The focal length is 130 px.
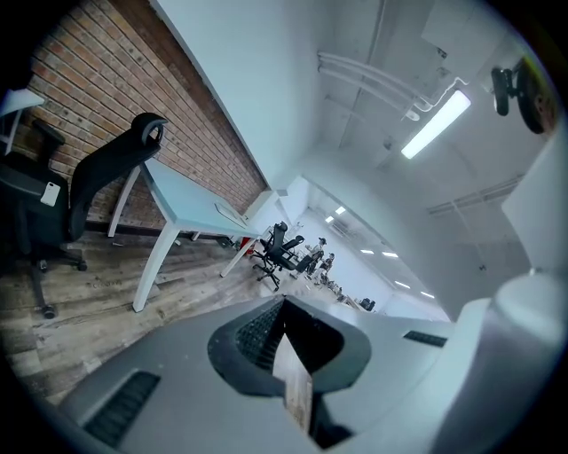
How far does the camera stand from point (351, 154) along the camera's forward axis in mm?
2638

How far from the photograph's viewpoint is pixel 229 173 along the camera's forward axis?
1614 mm

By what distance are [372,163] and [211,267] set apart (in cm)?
361.5

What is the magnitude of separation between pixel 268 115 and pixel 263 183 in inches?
53.23

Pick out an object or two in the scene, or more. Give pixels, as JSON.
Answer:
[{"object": "long ceiling strip light", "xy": [435, 124]}]

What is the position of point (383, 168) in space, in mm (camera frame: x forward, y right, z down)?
(2503, 2295, -1371)

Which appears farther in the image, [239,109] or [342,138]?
[342,138]

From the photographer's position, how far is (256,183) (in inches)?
90.24

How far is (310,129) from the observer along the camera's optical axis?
210.6 centimetres

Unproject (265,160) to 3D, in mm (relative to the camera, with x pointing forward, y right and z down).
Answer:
(1823, -260, -1004)

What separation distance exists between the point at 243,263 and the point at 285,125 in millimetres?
2392

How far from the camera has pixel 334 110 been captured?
6.034ft

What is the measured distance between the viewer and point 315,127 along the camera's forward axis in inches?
85.87

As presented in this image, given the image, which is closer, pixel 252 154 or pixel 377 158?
pixel 252 154

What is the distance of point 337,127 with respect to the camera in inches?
84.74

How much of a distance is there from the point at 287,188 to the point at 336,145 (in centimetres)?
154.1

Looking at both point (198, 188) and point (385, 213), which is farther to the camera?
point (385, 213)

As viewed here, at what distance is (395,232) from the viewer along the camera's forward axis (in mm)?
2386
